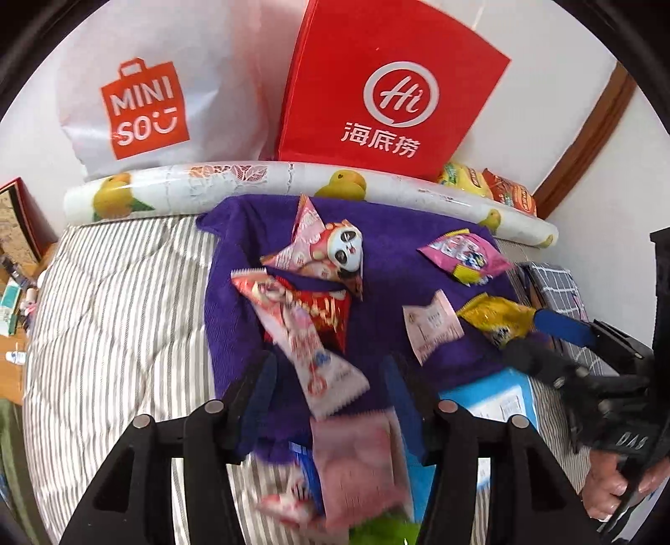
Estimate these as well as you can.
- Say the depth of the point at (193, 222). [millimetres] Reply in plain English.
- It's 244 mm away.
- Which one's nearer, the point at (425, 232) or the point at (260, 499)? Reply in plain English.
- The point at (260, 499) is closest.
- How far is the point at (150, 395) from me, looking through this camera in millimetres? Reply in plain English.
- Depth: 154 mm.
